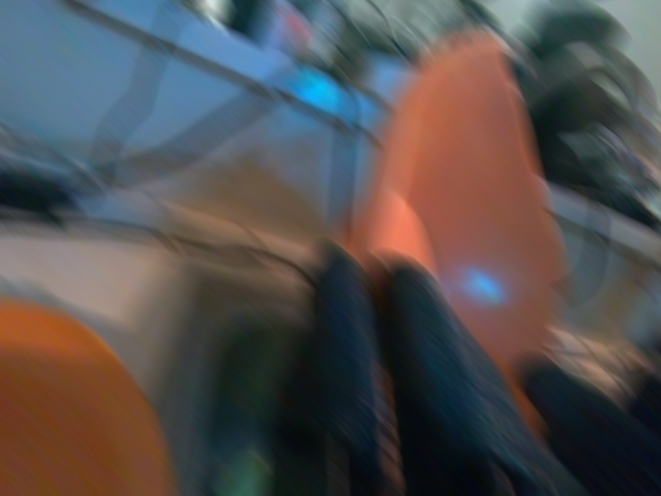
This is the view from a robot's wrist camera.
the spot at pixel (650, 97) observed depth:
31 cm
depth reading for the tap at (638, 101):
31 cm
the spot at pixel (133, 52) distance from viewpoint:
41 cm
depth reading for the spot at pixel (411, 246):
23 cm
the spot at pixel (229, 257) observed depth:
50 cm
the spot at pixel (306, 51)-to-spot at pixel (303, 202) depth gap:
7 cm
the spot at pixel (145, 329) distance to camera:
31 cm
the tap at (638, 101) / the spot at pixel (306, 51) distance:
31 cm
